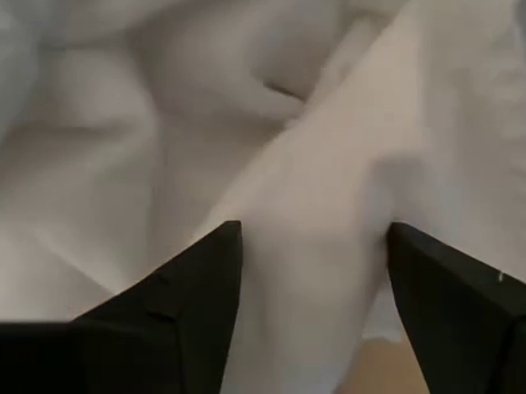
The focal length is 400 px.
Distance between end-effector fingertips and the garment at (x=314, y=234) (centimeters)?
Around 0.6 centimeters
